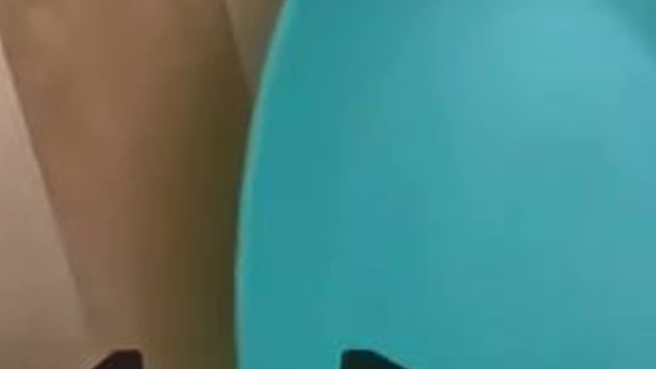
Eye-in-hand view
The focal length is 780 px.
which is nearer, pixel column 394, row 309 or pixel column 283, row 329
pixel column 283, row 329
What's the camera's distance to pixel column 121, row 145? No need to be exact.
141 mm
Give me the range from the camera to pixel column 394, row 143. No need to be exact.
180 mm
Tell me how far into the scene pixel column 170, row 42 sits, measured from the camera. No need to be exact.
152 mm
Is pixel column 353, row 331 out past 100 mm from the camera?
yep
